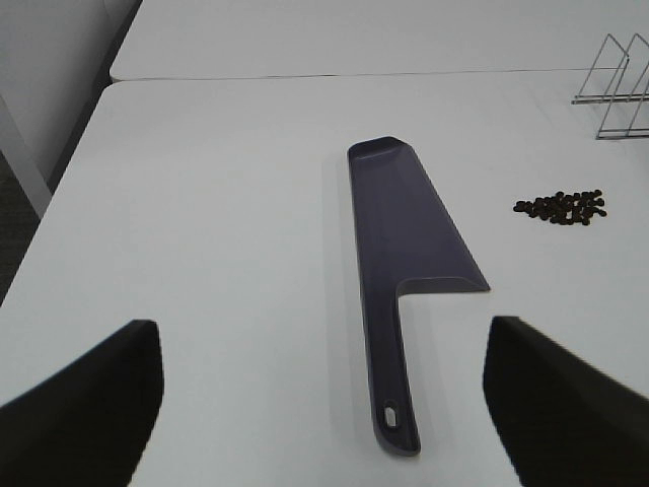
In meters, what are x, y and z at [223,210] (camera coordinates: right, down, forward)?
(-0.104, -0.012, 0.528)

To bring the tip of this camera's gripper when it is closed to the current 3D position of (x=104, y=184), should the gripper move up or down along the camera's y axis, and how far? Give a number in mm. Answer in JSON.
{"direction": "up", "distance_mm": 73}

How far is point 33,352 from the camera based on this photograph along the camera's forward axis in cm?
41.8

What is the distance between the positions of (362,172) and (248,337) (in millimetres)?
234

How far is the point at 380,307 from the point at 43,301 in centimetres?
30.2

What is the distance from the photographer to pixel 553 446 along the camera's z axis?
0.301 feet

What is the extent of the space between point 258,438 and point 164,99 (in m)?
0.47

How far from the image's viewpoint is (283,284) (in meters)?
0.46

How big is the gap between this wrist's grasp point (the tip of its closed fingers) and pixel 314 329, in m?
0.31

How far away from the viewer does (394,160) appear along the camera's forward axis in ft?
1.88

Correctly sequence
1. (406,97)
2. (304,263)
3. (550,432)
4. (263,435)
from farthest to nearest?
1. (406,97)
2. (304,263)
3. (263,435)
4. (550,432)

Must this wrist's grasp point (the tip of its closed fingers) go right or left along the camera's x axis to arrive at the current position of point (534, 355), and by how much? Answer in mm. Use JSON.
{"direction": "right", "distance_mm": 41}

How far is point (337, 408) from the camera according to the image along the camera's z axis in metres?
0.38

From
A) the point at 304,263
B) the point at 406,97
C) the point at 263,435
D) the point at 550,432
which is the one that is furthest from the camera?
the point at 406,97

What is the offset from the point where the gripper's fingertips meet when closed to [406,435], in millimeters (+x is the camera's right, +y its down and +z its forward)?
(60, 121, 239)

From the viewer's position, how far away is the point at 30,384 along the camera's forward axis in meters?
0.40

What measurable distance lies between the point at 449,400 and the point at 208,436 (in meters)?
0.18

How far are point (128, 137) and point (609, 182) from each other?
557 millimetres

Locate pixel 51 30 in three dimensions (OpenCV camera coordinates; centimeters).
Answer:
(-37.6, -26.4, 70.1)

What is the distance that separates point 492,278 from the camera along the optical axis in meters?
0.46

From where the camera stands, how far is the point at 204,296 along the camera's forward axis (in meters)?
0.45

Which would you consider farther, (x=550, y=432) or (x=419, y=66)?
(x=419, y=66)

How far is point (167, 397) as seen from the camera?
0.39m

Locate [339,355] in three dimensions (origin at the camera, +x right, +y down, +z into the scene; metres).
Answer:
(0.014, 0.109, 0.409)

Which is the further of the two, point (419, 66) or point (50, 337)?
point (419, 66)

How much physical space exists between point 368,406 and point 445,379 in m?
0.07
